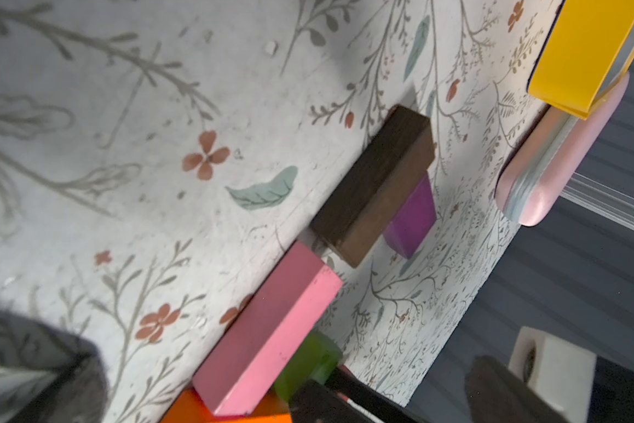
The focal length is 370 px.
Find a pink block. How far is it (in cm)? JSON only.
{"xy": [240, 369], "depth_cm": 12.7}
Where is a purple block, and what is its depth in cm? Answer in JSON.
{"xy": [411, 223], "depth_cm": 18.4}
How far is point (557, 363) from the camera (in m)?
0.14
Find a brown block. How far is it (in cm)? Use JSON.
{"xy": [364, 203], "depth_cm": 13.8}
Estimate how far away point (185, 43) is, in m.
0.08
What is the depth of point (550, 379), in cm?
14.0
